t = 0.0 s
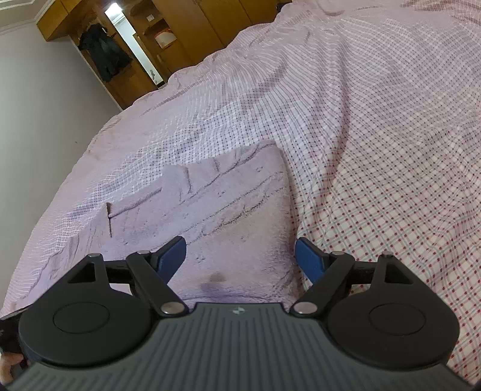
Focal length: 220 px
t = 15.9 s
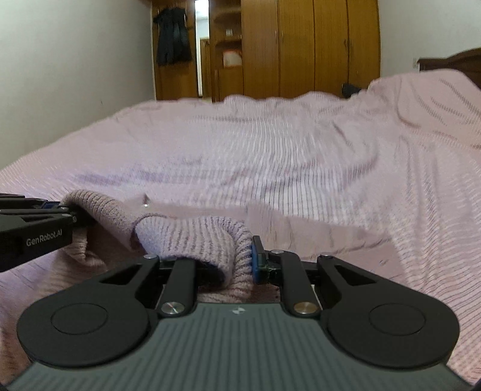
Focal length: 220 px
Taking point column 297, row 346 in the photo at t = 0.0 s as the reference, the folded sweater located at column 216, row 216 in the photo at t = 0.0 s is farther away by 7 inches.
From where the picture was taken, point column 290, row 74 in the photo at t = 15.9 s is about 88 inches away.
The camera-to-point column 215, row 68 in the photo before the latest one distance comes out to 31 inches.
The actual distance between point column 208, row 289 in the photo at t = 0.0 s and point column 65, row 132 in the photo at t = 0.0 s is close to 104 inches.
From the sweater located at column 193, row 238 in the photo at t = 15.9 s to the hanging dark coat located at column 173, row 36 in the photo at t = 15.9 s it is 117 inches.
